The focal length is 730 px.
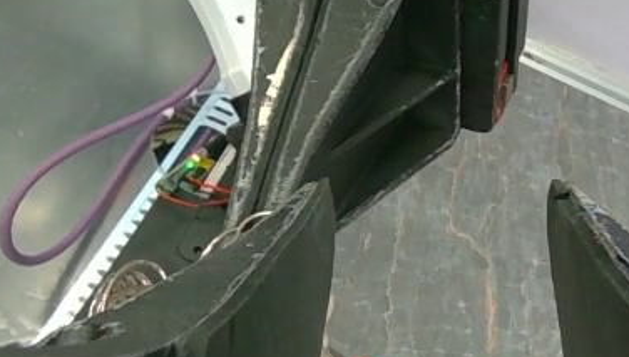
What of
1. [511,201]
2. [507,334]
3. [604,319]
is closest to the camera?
[604,319]

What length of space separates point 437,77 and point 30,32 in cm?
53.2

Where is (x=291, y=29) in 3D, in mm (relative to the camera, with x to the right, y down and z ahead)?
(-5, -35, 172)

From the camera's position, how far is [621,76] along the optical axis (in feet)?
2.428

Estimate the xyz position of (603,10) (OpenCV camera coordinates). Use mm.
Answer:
(301, -174, 707)

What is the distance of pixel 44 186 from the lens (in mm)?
584

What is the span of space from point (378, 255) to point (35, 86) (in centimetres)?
30.6

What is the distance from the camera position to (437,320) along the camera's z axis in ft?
1.867

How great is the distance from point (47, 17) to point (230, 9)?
10.26 inches

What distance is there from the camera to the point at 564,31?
753mm

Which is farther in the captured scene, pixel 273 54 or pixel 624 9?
pixel 624 9

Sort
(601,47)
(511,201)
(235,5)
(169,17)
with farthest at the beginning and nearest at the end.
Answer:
(601,47) → (169,17) → (511,201) → (235,5)

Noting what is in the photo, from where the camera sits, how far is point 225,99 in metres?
0.638

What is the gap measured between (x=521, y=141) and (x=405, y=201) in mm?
133

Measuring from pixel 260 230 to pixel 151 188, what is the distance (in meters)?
0.487

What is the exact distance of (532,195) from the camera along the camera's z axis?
2.070 feet

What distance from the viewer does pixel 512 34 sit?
19.5 cm

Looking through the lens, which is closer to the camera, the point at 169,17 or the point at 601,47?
the point at 169,17

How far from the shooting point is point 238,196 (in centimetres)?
17.5

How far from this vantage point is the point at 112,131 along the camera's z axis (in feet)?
1.984

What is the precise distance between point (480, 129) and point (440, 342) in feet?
1.257

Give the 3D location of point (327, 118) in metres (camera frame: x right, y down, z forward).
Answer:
(0.003, -0.014, 0.168)

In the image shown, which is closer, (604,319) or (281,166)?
(604,319)
